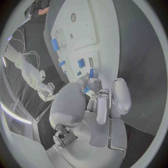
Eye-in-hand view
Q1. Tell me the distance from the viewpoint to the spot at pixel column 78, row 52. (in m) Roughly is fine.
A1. 0.15 metres

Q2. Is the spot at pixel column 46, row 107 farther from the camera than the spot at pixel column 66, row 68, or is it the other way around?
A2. the spot at pixel column 46, row 107

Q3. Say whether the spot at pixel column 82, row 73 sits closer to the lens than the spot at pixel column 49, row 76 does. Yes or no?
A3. yes

